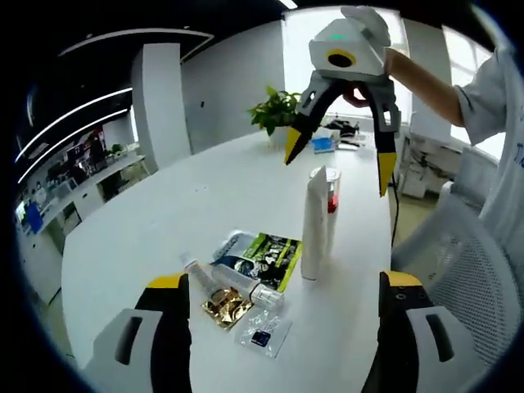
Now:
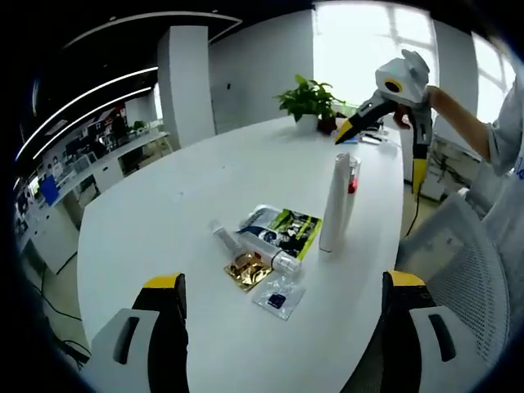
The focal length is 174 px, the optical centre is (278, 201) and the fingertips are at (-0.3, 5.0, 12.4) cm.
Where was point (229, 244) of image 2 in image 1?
[202, 280]
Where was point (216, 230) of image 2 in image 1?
[188, 264]
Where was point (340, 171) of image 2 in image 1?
[312, 191]
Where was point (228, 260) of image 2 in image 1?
[204, 297]
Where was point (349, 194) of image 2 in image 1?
[329, 214]
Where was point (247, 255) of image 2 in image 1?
[223, 291]
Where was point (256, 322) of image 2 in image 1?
[241, 363]
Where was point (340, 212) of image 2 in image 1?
[320, 235]
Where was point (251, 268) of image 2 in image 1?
[229, 304]
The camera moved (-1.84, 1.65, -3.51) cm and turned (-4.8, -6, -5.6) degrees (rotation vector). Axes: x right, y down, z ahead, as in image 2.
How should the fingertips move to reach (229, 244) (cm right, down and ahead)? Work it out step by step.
Match in image 1: (202, 280)
Lens distortion: too large to triangulate
Estimated depth ≈ 28.9 cm
Right of the camera ≈ -8.6 cm
Down from the camera ≈ 7.6 cm
Offset = (right, down, depth) − fingertips = (-8.6, 7.6, 28.9) − (-0.3, 5.0, 12.4) = (-8.3, 2.6, 16.5) cm
Between the fingers? no
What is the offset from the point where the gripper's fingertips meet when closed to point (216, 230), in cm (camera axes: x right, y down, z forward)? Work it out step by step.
Match in image 1: (188, 264)
Lens distortion: too large to triangulate
Estimated depth ≈ 32.2 cm
Right of the camera ≈ -12.2 cm
Down from the camera ≈ 5.7 cm
Offset = (right, down, depth) − fingertips = (-12.2, 5.7, 32.2) − (-0.3, 5.0, 12.4) = (-11.9, 0.7, 19.8) cm
Between the fingers? no
